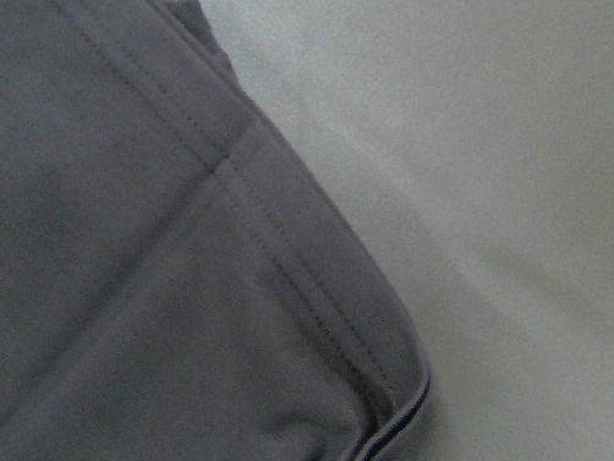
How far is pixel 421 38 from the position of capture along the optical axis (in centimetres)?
16.8

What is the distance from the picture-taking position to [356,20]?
16.9cm

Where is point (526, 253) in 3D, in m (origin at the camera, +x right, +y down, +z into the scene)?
(0.062, 0.007, 0.164)

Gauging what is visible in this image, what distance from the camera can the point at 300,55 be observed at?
0.168 m

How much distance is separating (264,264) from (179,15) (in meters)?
0.079

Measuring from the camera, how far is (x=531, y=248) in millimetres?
164

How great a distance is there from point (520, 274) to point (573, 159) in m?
0.036

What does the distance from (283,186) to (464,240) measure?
54 mm

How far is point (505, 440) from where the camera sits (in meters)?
0.161

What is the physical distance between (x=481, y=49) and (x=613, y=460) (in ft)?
0.399

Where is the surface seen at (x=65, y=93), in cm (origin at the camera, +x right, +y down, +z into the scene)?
(-7.4, -4.2, 17.1)

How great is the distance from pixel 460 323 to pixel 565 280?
0.104ft

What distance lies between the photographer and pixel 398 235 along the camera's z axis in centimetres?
16.5

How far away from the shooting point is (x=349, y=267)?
163 millimetres

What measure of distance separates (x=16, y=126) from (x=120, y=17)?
4.6 cm

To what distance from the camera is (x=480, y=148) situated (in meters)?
0.166

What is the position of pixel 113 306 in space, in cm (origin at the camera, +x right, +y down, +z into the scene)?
(-5.8, 2.3, 16.5)

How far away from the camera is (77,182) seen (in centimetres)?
16.7
